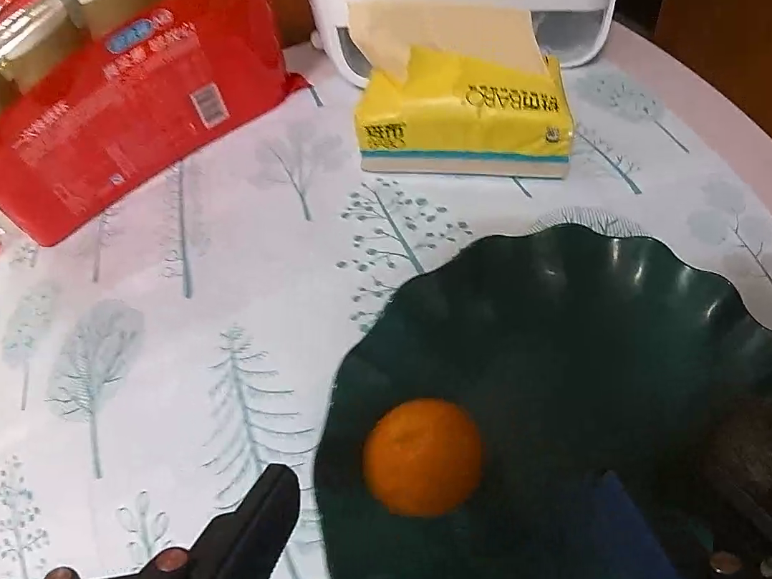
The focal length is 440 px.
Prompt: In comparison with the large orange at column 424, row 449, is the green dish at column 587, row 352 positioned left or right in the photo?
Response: right

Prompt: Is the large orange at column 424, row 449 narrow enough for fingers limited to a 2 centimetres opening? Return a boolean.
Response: false

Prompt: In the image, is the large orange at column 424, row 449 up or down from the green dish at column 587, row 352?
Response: down

